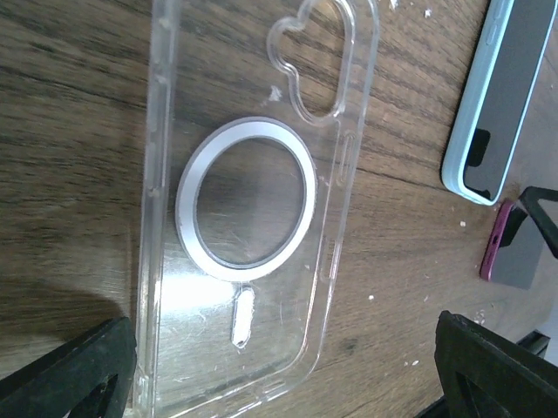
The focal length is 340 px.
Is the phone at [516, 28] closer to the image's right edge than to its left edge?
Yes
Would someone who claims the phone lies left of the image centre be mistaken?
Yes
